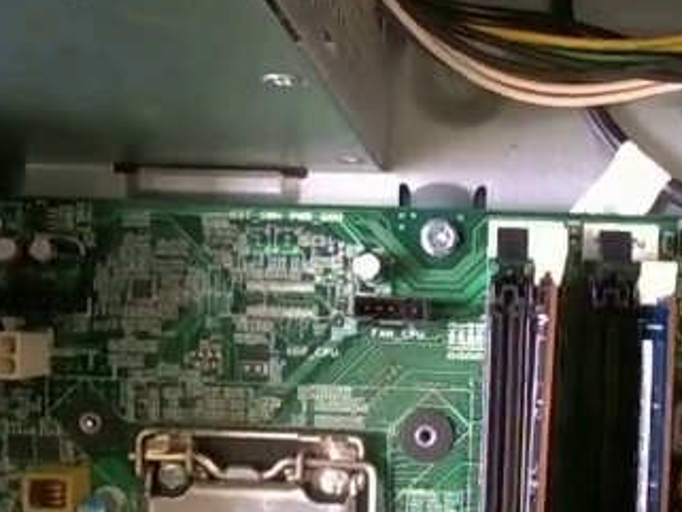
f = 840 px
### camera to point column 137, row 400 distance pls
From the look of it, point column 137, row 400 is 7.6 inches from the camera.

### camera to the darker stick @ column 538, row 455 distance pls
From the look of it, the darker stick @ column 538, row 455 is 5.9 inches from the camera.

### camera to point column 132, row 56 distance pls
From the look of it, point column 132, row 56 is 4.6 inches from the camera.

